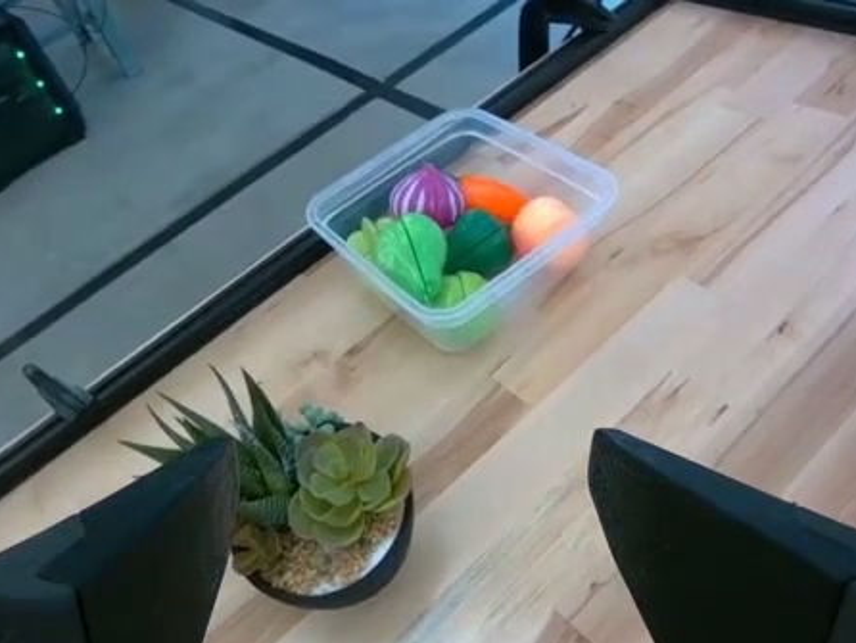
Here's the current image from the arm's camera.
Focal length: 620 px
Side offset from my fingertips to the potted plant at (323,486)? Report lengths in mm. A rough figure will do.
26 millimeters left, approximately.
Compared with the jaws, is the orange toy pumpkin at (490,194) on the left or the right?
Right, that's it.
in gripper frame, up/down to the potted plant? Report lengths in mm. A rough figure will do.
The potted plant is 116 millimeters down.
